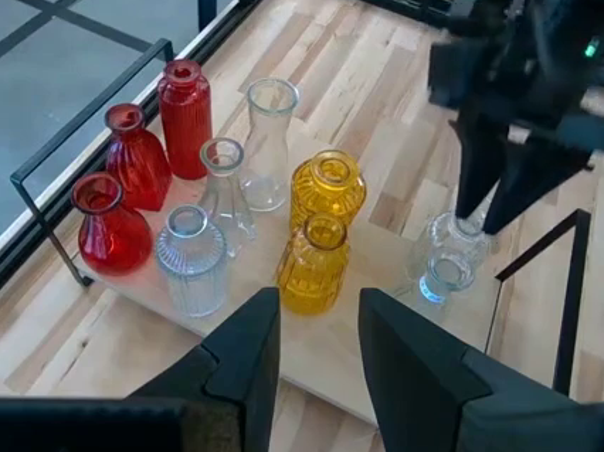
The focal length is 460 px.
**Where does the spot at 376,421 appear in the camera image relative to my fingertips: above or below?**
Below.

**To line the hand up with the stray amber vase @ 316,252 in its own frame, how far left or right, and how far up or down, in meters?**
Right 0.016 m, down 0.090 m.

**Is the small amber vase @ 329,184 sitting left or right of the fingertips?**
Right.

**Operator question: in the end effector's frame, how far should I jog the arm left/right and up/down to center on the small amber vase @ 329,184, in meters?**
Right 0.030 m, down 0.048 m.

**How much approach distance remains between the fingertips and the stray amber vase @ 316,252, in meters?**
0.249 m.

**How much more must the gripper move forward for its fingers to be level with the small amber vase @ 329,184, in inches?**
12.0 in.

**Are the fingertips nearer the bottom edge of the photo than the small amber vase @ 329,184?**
Yes.

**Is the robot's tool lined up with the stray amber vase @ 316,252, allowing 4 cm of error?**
No.

